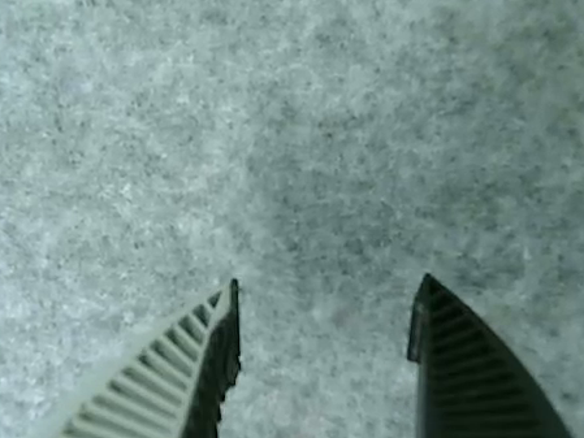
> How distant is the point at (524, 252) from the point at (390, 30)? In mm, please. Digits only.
56
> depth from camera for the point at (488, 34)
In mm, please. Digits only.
120
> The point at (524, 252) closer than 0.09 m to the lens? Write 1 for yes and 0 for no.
0
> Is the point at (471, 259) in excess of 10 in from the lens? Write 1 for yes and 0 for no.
0
